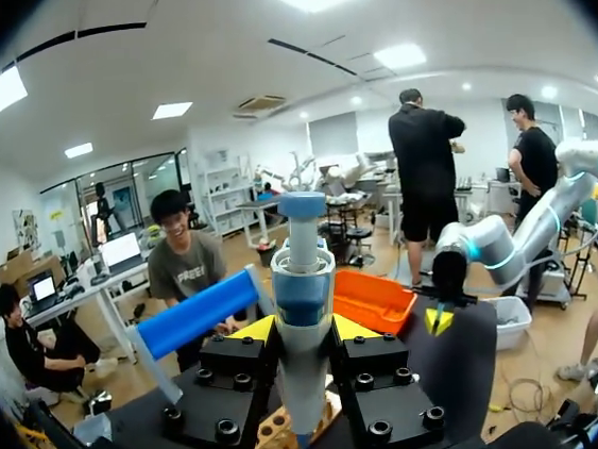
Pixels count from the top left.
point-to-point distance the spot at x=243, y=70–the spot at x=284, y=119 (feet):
10.2
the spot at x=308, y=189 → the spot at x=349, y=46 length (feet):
6.7
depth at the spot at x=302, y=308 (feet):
0.3
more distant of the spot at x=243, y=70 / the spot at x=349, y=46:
spot at x=243, y=70
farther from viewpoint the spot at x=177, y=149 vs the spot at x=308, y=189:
spot at x=177, y=149
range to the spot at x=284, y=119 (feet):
17.6
